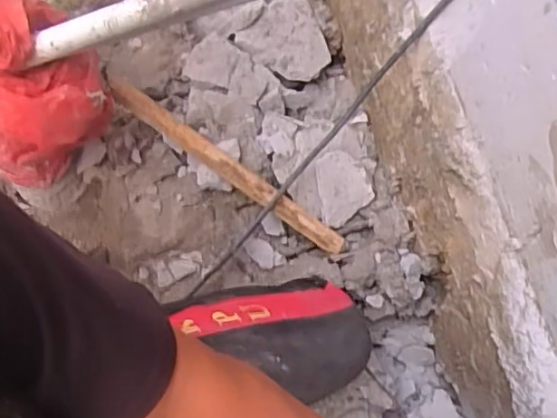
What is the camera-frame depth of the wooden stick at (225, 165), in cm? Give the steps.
Edge pixels: (108, 83), (342, 250)
Real span parallel to the image plane ≈ 41.0 cm
Span in pixels = √((342 − 108)² + (250 − 83)²) = 287 px
Focal length ≈ 570 px
Depth = focal length × real span / span in pixels = 570 × 41.0 / 287 = 81.4 cm
